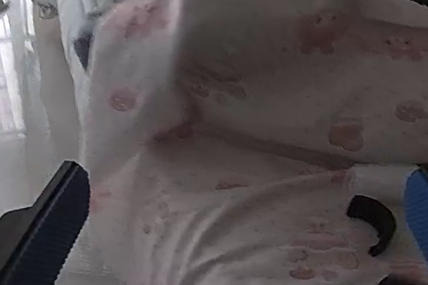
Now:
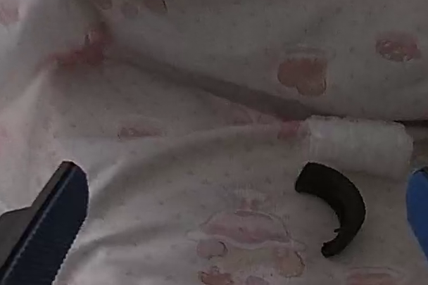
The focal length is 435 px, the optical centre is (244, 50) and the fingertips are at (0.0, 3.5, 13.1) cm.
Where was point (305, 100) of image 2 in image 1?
[348, 154]
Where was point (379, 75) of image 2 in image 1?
[399, 132]
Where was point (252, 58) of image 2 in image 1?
[309, 127]
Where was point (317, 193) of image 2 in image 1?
[361, 216]
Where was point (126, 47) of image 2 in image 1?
[213, 124]
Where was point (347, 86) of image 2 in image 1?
[378, 142]
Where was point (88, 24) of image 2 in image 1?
[184, 108]
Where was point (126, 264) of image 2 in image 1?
[237, 272]
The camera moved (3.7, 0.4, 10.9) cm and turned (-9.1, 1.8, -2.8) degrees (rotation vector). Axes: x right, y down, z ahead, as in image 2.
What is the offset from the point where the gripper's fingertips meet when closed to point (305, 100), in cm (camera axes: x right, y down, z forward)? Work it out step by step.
In image 1: (348, 154)
Lens distortion: too large to triangulate
Depth by eye: about 26.1 cm
Right of the camera = (x - centre x) * depth / focal length = (305 - 244) * 26.1 / 435 = 3.7 cm
Down from the camera = (y - centre y) * depth / focal length = (100 - 50) * 26.1 / 435 = 3.0 cm
Offset = (right, down, depth) - fingertips = (3.7, 3.0, 26.1) - (0.0, 3.5, 13.1) = (3.7, -0.5, 13.0) cm
Between the fingers? no
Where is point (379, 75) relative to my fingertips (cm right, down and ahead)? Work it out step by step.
In image 1: (399, 132)
Lens distortion: too large to triangulate
Depth by eye: about 25.9 cm
Right of the camera: about 8.3 cm
Down from the camera: about 1.5 cm
Offset = (right, down, depth) - fingertips = (8.3, 1.5, 25.9) - (0.0, 3.5, 13.1) = (8.3, -2.0, 12.8) cm
Between the fingers? no
